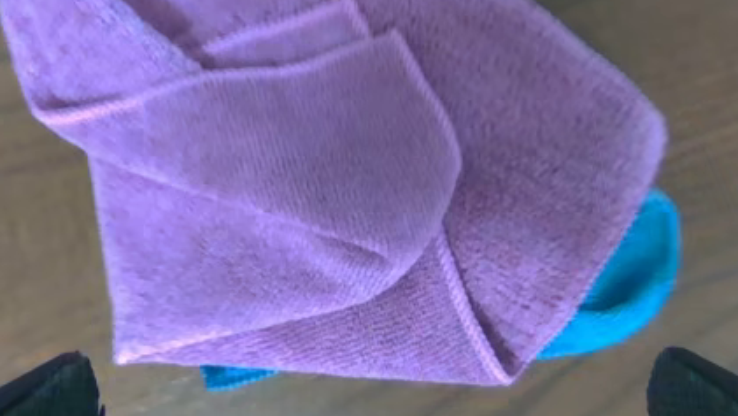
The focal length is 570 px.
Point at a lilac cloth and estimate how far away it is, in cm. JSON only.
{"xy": [374, 150], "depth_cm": 18.7}
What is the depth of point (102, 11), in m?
0.191
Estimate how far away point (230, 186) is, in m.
0.184
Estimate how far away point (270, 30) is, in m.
0.202
